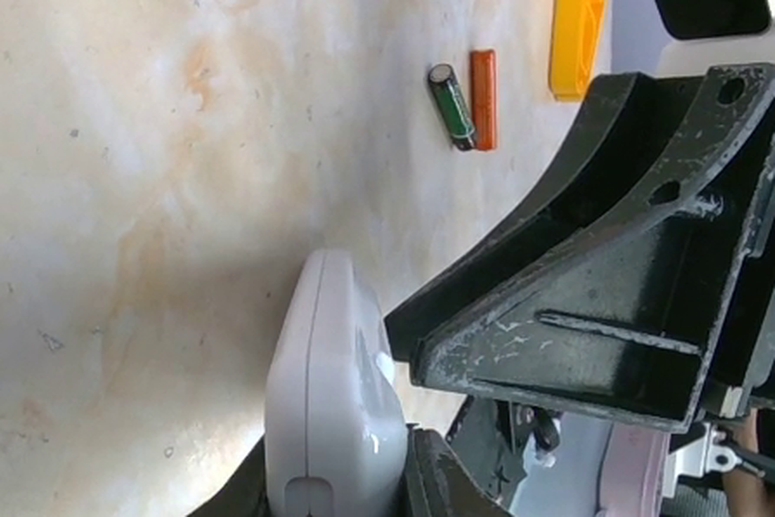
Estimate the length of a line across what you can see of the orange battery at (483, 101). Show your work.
Real span ≈ 4.2 cm
Edges: (482, 50), (484, 149)
Span in pixels = √((484 − 482)² + (149 − 50)²) = 99 px
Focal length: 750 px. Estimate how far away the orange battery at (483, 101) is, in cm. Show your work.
Depth = focal length × real span ÷ span in pixels = 750 × 4.2 ÷ 99 = 31.8 cm
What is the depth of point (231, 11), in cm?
17.9
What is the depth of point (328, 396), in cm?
10.5
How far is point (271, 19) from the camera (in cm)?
19.4
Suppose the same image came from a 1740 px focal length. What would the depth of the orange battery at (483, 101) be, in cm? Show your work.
Depth = focal length × real span ÷ span in pixels = 1740 × 4.2 ÷ 99 = 73.8 cm
